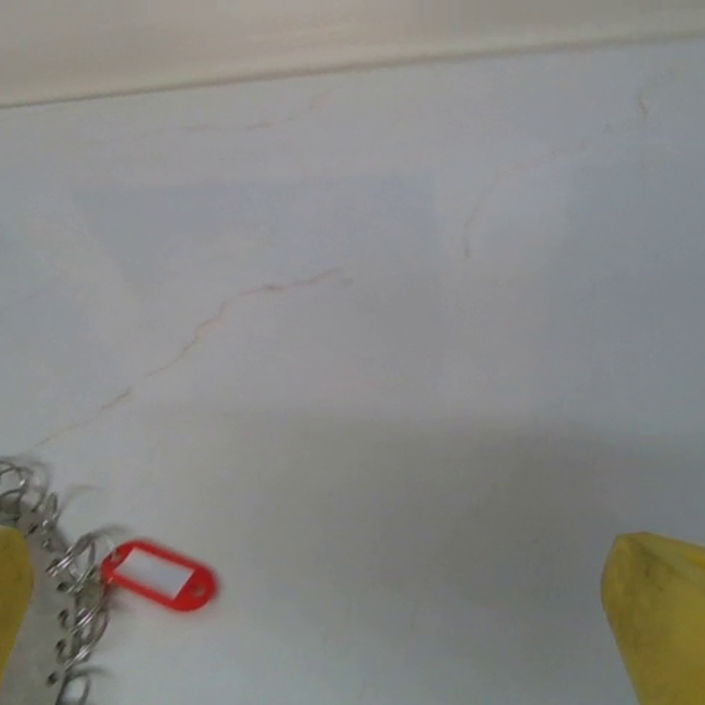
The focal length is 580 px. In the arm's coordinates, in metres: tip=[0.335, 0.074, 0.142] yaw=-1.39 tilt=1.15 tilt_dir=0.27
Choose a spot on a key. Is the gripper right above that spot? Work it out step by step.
Key: at (154, 575)
Where the gripper would land: (387, 689)
Error right in the picture ≈ -0.091 m
Error up in the picture ≈ 0.042 m
Picture right, in the arm's axes = (cos(yaw), sin(yaw)) = (cos(-1.39), sin(-1.39)) = (0.180, -0.984)
Picture up, in the arm's axes = (-sin(yaw), cos(yaw)) = (0.984, 0.180)
Move = error right × picture right + error up × picture up = -0.091 × (0.180, -0.984) + 0.042 × (0.984, 0.180) = (0.025, 0.097) m
Goal = tip + move = (0.335, 0.074) + (0.025, 0.097) = (0.360, 0.171) m
Distance to move = √(0.025² + 0.097²) = 0.100 m
Lined up (within 0.02 m)? 0.100 ≥ 0.02, so no
